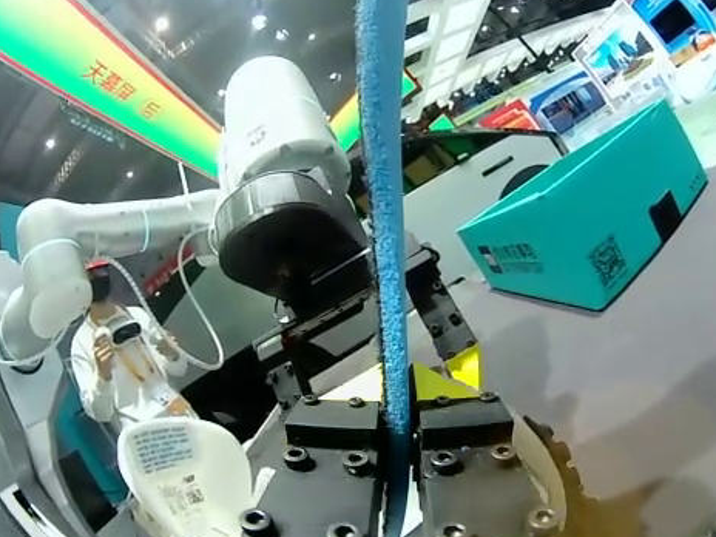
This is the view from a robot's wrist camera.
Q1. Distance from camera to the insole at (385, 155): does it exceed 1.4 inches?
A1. Yes.

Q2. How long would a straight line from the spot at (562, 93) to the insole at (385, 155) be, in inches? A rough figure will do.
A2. 322 inches.

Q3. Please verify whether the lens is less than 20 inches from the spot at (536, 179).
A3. No.

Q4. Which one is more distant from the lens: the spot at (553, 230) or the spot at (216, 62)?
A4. The spot at (216, 62).

